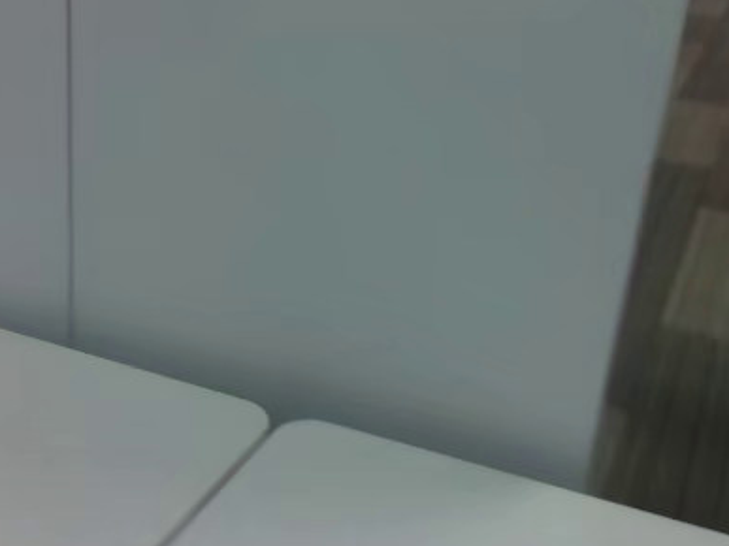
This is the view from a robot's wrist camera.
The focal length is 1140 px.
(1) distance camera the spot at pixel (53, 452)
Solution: 72.3 cm.
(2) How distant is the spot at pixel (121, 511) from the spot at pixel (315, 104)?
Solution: 28.0 cm.
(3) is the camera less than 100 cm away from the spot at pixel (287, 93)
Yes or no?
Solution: Yes.
